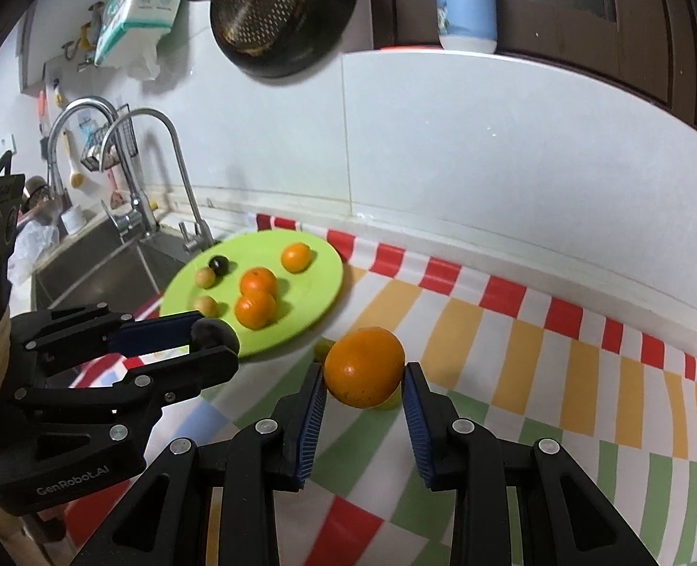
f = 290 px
[request] The point at 280,71 — depth, in millimeters?
[reply] Approximately 272 millimeters.
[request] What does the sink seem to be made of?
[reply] The sink seems to be made of stainless steel.
[request] Looking at this photo, what's the depth of the plate near 322,288, in millimeters?
[reply] Approximately 298 millimeters.
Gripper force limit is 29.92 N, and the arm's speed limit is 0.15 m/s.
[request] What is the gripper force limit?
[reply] The gripper force limit is 29.92 N.
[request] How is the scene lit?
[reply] Brightly, with indoor light
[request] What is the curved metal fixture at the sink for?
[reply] Dispensing water
